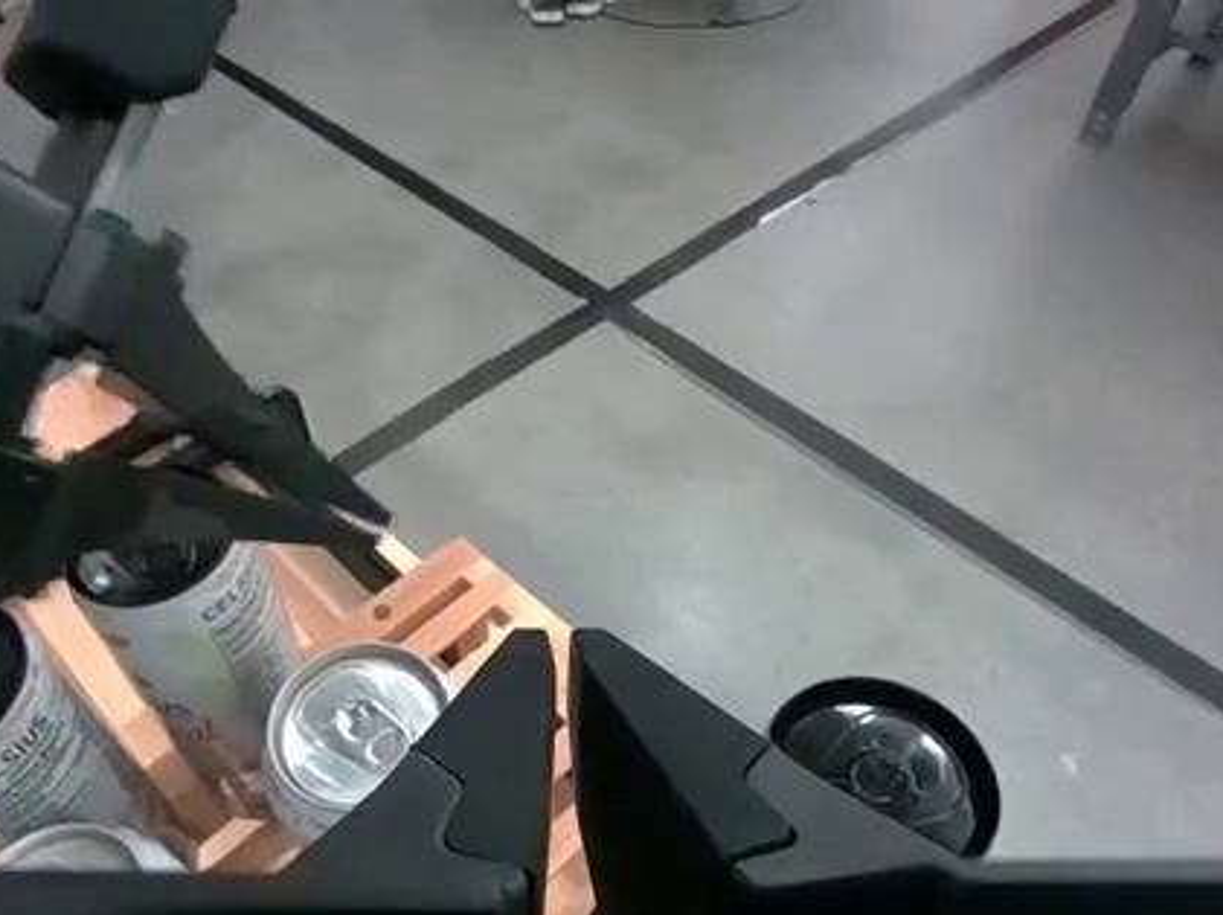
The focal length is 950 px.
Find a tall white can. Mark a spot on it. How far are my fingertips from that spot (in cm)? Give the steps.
Where the fingertips would meet: pixel (577, 677), depth: about 10.9 cm
Tall white can: pixel (178, 599), depth: about 27.3 cm
Forward = object depth - fingertip depth = 27.3 - 10.9 = 16.4 cm
Right of the fingertips: about -9.9 cm
Down from the fingertips: about 0.6 cm
Straight-line distance = sqrt(forward^2 + right^2 + down^2) = sqrt(16.4^2 + (-9.9)^2 + 0.6^2) = 19.2 cm
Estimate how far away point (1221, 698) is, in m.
1.45
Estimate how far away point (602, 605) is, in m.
1.63
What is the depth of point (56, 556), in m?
0.17
